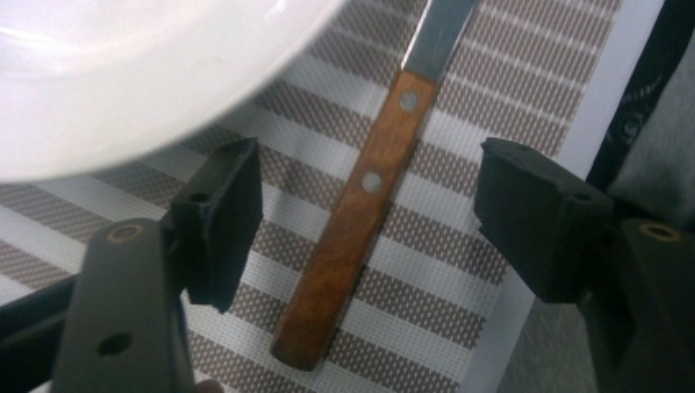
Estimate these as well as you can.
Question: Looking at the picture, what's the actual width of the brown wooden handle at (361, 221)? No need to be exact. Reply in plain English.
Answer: About 14 mm across.

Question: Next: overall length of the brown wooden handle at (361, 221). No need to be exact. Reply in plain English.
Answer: I'd say 97 mm.

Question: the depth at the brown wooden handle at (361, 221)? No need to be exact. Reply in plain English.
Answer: 108 mm, roughly.

